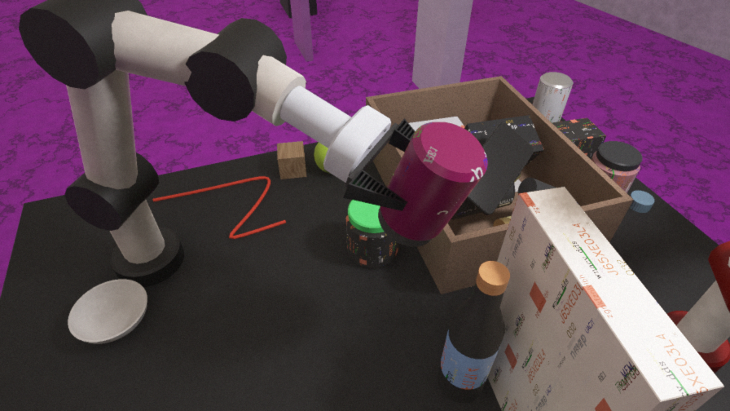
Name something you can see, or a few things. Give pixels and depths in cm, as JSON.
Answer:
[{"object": "block", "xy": [291, 160], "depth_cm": 87.6}, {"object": "box", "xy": [585, 322], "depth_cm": 37.6}, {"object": "jar", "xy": [368, 236], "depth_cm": 68.8}]

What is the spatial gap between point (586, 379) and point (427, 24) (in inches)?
91.19

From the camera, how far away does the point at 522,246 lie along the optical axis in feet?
1.519

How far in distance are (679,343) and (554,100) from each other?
71.4 cm

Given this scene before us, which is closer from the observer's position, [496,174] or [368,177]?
[368,177]

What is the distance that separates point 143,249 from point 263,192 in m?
0.244

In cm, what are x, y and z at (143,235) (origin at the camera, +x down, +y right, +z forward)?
(4.4, -32.8, 67.6)

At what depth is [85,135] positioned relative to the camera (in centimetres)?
53.0

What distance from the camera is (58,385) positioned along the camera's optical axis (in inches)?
23.69

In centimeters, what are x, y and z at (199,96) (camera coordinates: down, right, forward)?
(-11.7, -17.9, 49.2)

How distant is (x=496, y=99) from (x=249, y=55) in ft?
2.150

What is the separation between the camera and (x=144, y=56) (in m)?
0.458

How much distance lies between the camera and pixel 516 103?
2.994 feet

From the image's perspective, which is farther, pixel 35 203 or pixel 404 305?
pixel 35 203

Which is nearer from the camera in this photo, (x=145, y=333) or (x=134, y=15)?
(x=134, y=15)

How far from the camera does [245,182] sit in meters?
0.897

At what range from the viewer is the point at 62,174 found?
6.985 feet

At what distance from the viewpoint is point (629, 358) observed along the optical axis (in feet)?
1.082
